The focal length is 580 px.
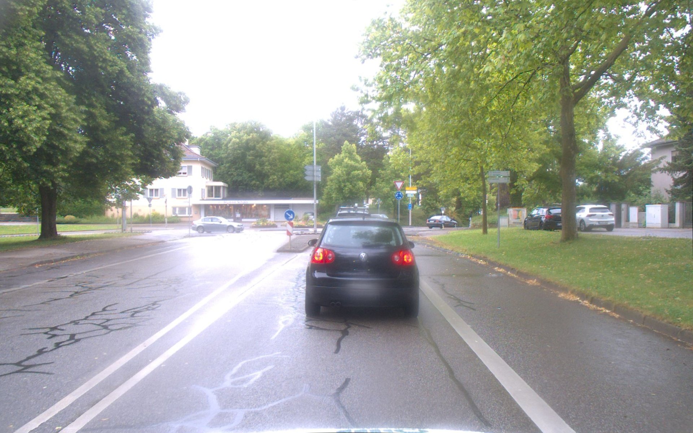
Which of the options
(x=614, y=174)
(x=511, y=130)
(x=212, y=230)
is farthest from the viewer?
(x=212, y=230)

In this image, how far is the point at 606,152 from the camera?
151 ft

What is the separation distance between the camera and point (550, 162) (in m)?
49.7

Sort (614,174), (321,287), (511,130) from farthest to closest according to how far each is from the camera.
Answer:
1. (614,174)
2. (511,130)
3. (321,287)

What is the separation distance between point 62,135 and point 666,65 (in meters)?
21.7

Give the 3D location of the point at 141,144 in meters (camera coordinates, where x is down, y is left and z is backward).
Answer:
(-3.72, 12.04, -33.28)

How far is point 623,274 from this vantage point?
1319cm

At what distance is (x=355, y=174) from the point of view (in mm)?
78577

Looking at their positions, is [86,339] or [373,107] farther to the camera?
[373,107]

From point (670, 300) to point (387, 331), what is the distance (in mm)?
4958

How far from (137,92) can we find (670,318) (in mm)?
27136

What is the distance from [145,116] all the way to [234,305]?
22611 mm

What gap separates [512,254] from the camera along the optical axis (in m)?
19.9

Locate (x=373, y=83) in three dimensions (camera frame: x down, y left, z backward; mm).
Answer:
(-3991, -704, -18888)

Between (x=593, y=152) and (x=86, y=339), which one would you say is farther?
(x=593, y=152)

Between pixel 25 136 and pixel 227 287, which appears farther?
pixel 25 136

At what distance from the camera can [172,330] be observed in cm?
767

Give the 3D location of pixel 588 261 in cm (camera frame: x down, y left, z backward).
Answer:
(125, -647, -1594)

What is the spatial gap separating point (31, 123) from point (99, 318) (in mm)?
14789

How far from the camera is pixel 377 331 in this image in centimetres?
773

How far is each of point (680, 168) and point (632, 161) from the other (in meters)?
7.75

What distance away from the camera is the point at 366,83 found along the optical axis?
19.0 metres

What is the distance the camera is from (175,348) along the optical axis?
6661mm
